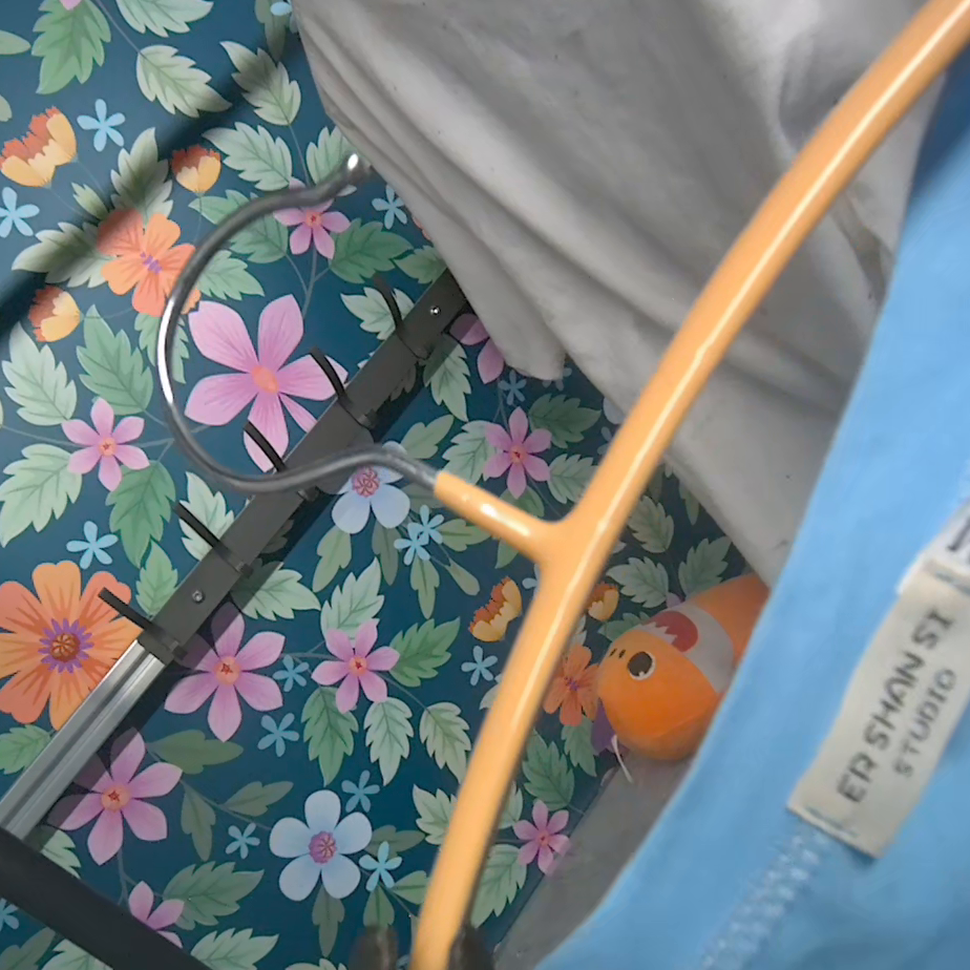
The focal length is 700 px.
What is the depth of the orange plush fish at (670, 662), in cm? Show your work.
Actual size ≈ 14.7 cm
Endpoints: (628, 748), (706, 592)
Size in pixels = √((706 - 628)² + (748 - 592)²) = 174 px
Depth = focal length × actual size / size in pixels = 700 × 14.7 / 174 = 59.1 cm
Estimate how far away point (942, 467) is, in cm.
10.4
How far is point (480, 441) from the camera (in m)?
0.636
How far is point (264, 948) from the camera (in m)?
0.584
